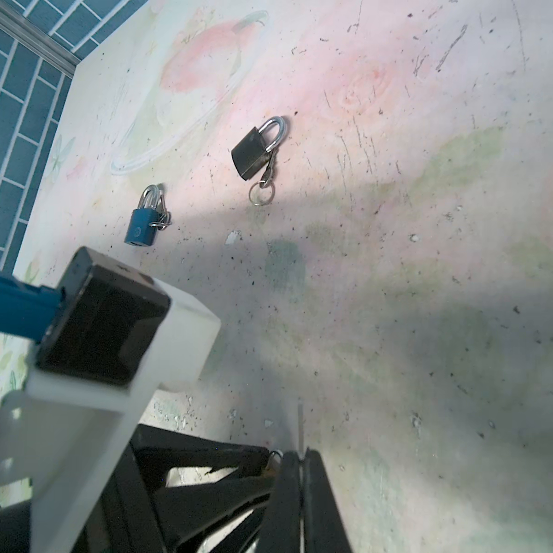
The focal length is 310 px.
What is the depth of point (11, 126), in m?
0.619
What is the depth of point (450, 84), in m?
0.181
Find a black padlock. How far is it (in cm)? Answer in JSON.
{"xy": [251, 152], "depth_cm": 24.8}
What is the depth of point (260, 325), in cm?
21.8
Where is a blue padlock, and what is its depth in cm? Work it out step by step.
Position in the image: (150, 217)
Opposite edges: (136, 245), (162, 197)
Span in pixels = √((162 − 136)² + (245 − 197)²) = 55 px
Real span ≈ 5.6 cm
Depth = focal length × real span ÷ span in pixels = 310 × 5.6 ÷ 55 = 31.6 cm
